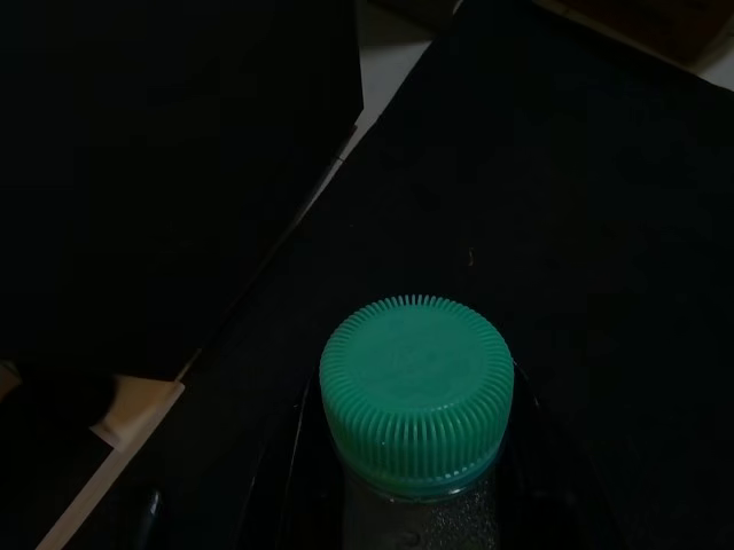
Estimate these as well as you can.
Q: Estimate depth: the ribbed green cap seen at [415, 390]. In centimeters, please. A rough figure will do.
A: 7 centimeters.
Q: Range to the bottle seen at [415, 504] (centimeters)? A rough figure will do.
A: 7 centimeters.
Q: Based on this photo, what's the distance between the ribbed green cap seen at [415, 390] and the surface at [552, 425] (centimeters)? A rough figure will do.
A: 3 centimeters.
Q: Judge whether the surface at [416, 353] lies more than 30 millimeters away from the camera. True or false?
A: True.
